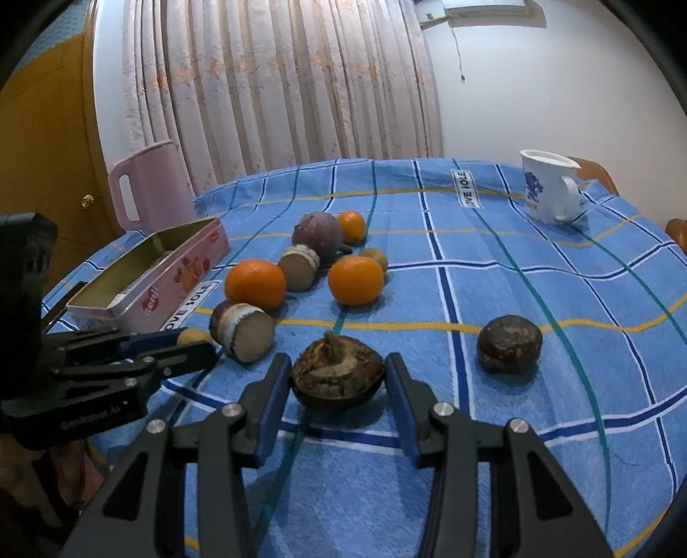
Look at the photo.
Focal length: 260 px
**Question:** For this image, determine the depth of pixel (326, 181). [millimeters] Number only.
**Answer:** 460

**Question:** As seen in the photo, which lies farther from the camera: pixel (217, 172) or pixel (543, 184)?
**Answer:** pixel (217, 172)

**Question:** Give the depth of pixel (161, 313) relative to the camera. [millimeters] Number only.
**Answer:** 210

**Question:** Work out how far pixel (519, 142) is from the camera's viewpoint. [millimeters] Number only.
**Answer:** 1630

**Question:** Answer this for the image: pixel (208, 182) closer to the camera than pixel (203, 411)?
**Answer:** No

